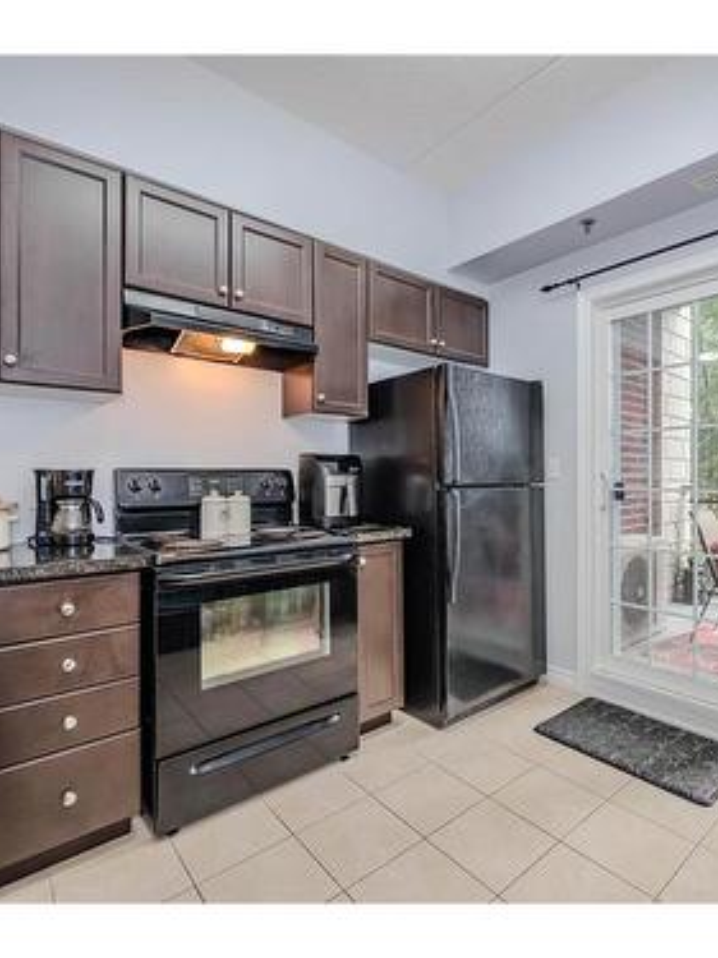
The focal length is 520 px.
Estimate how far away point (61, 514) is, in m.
1.941
